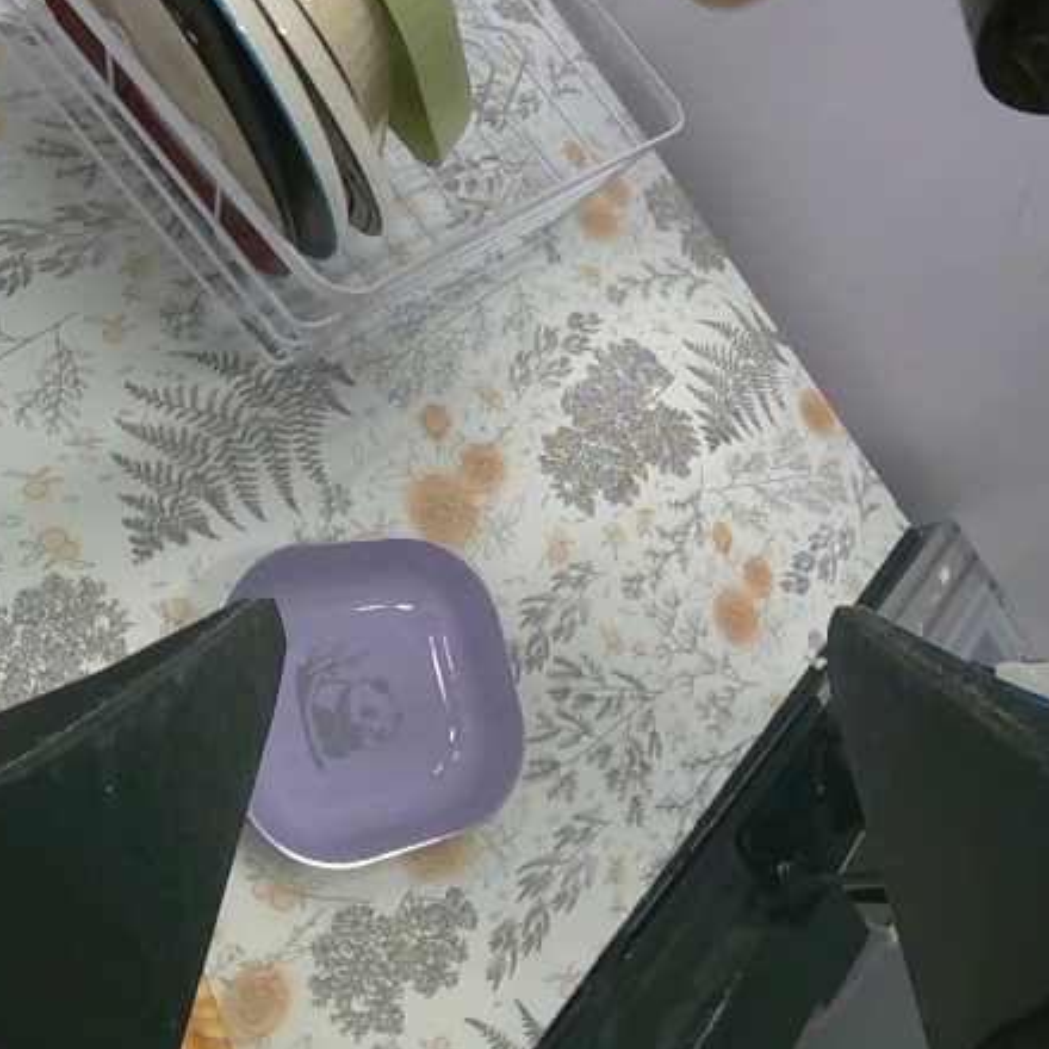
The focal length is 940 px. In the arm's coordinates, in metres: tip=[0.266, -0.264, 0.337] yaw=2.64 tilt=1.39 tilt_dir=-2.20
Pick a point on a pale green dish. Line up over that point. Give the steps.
Pale green dish: pixel (432, 96)
Spot straight below the gripper: (121, 842)
Offset right in the image: about 0.036 m
Offset up in the image: about 0.308 m
Image right, in the arm's axes = (cos(yaw), sin(yaw)) = (cos(2.64), sin(2.64)) = (-0.877, 0.481)
Image up, in the arm's axes = (-sin(yaw), cos(yaw)) = (-0.481, -0.877)
Move = offset right * image right + offset up * image up = 0.036 * (-0.877, 0.481) + 0.308 * (-0.481, -0.877) = (-0.180, -0.253) m
New position = tip + move = (0.266, -0.264) + (-0.180, -0.253) = (0.086, -0.517) m
Distance to move = sqrt((-0.180)^2 + (-0.253)^2) = 0.310 m
Lined up already (within 0.02 m)? 0.310 >= 0.02, so no
